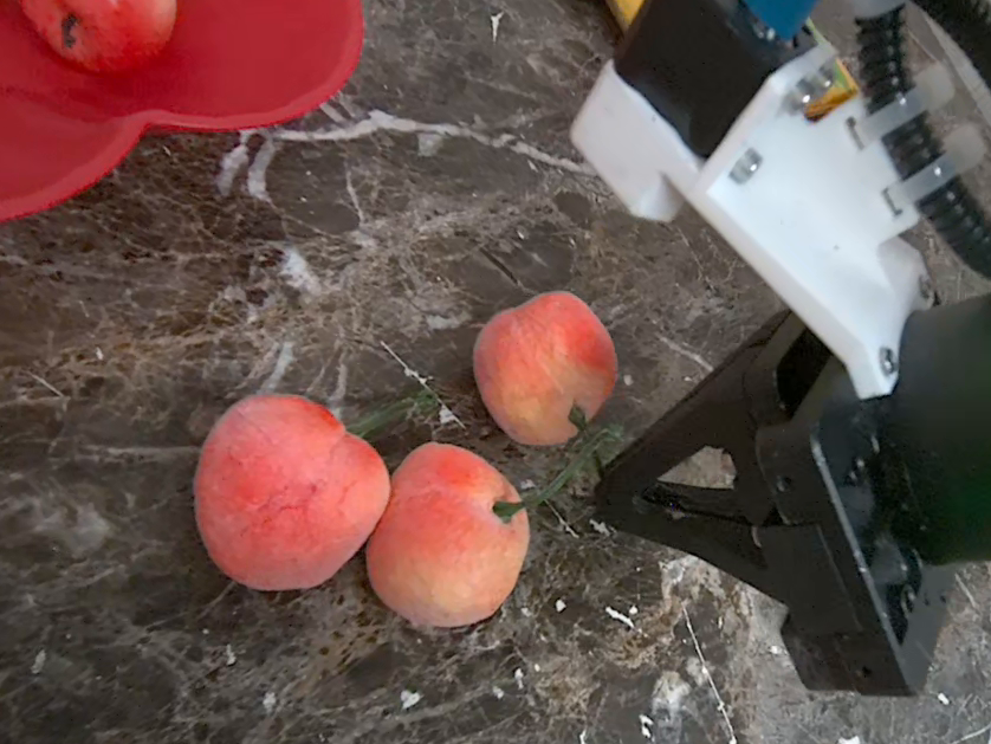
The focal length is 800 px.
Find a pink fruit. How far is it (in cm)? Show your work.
Position in the image: (289, 484)
Edge pixels: (208, 436), (353, 554)
Span in the image = √((353 − 208)² + (554 − 436)²) = 187 px
Actual span ≈ 3.9 cm
Distance = focal length × actual span / span in the image = 800 × 3.9 / 187 = 16.7 cm
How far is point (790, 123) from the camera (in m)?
0.17
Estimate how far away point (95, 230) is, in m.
0.21
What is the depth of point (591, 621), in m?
0.24
